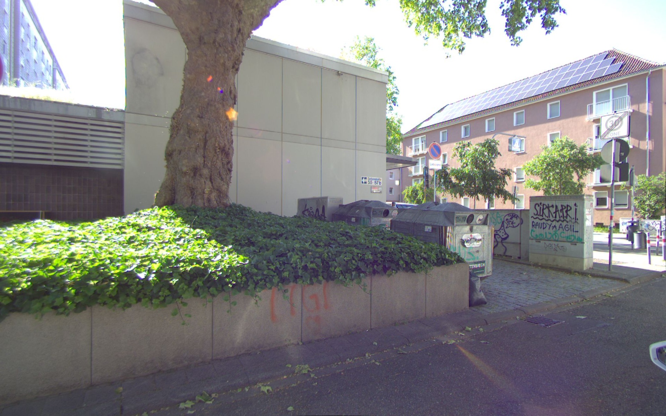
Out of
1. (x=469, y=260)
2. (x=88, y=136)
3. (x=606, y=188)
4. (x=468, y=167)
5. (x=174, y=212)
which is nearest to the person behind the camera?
(x=174, y=212)

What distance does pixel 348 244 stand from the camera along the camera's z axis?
16.4 ft

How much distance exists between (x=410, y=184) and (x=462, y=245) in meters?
39.0

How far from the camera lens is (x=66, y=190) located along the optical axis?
10.2m

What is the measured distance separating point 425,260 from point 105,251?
3.97m

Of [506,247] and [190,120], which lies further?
[506,247]

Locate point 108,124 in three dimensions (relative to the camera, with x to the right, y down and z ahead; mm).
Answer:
(-6659, -2422, 9989)

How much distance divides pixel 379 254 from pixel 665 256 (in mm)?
11950

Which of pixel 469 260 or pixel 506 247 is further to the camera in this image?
pixel 506 247

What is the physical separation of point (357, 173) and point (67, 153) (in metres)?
9.76

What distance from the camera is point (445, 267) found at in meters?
5.26

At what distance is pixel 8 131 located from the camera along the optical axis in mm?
8866

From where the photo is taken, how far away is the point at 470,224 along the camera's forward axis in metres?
6.42

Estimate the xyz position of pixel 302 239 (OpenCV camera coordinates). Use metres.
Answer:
(-0.48, 0.40, 4.97)

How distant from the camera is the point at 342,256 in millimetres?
4253

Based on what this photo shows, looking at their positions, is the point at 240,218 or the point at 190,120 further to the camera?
the point at 190,120

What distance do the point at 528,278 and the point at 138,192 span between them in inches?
425

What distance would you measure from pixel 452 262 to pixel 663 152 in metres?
32.2

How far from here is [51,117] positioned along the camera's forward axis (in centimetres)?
934

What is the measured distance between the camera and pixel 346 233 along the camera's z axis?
551cm

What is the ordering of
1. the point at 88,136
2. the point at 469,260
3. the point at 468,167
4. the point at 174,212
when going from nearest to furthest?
the point at 174,212 → the point at 469,260 → the point at 88,136 → the point at 468,167

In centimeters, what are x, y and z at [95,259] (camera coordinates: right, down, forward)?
(-221, 44, 316)

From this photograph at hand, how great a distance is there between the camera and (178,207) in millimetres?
6258
